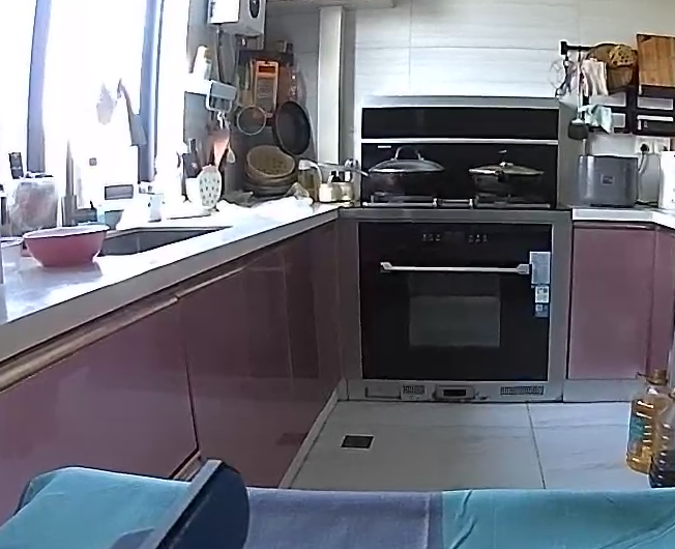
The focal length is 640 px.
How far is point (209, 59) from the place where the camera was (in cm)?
240.7

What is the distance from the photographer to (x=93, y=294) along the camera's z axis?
881 millimetres

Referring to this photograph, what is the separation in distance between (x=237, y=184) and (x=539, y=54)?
150.1cm

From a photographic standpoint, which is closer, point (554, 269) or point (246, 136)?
point (554, 269)

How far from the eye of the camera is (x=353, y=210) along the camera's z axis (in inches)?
97.65

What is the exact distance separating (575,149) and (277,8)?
156.4 cm

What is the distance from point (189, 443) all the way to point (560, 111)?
2212 millimetres

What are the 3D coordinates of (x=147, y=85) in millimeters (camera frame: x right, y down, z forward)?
(-767, -713, 2335)

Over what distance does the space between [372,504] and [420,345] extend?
6.966ft

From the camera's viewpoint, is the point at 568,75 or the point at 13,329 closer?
the point at 13,329

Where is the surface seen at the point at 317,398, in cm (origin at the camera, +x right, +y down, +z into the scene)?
(-8.1, 44.1, 228.4)

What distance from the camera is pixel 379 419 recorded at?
7.945 feet

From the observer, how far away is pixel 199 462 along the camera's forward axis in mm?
1233

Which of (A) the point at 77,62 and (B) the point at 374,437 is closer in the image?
(A) the point at 77,62

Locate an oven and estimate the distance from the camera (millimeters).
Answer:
[457, 307], 2458 millimeters

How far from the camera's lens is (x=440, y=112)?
275.9 centimetres

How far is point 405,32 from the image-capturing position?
112.52 inches

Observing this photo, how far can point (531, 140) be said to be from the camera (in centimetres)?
267.1
